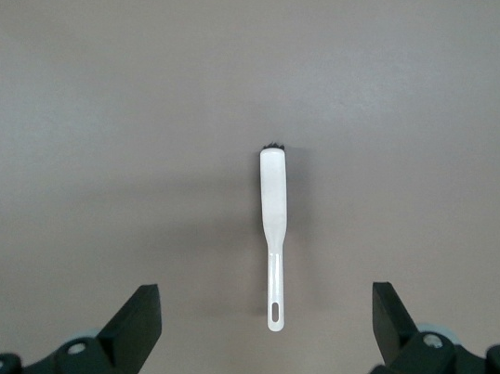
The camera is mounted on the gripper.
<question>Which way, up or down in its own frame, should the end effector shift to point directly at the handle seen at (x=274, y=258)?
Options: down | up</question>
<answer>down</answer>
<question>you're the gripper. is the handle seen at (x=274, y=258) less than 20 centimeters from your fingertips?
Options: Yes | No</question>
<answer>No</answer>
